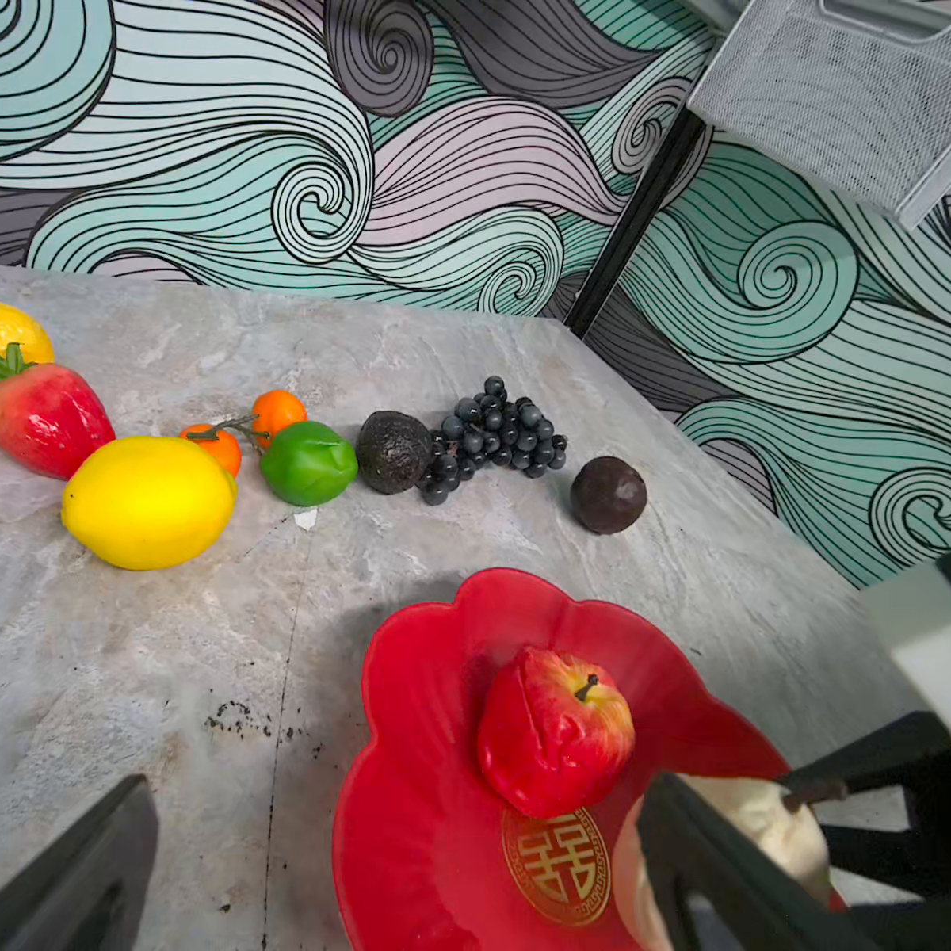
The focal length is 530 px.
[request] From the camera's view, to catch the dark avocado at (395, 437) before it topples sideways into the lemon at (147, 503), put the support on its right or left side?
[a] right [b] left
[reply] b
[request] Holding the gripper still, which way must the lemon at (147, 503) be shifted, right or left as the camera sees it, to end up at the gripper?
[a] left [b] right
[reply] b
